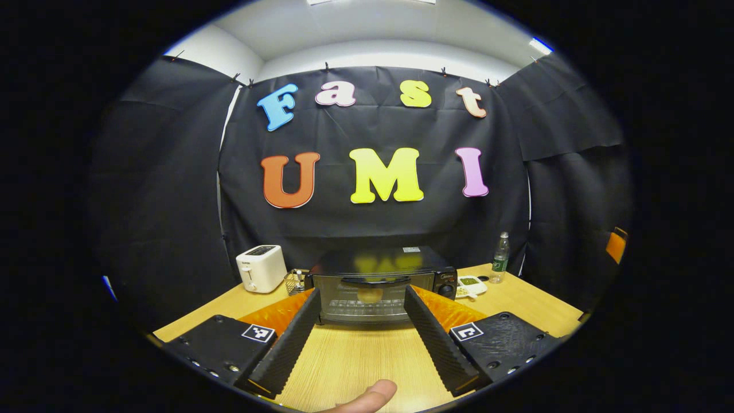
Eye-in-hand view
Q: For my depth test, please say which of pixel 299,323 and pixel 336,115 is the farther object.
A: Looks like pixel 336,115.
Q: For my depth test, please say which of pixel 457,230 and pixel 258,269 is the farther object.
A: Looks like pixel 457,230.
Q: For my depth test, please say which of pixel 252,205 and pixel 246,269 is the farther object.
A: Looks like pixel 252,205.
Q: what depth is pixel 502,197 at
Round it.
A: Depth: 0.75 m.
